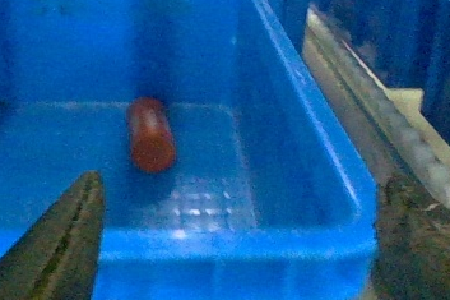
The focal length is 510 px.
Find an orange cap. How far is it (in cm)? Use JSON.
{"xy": [151, 132], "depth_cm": 48.8}
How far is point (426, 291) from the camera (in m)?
0.080
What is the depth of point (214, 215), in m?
0.447
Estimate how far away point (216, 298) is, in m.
0.185
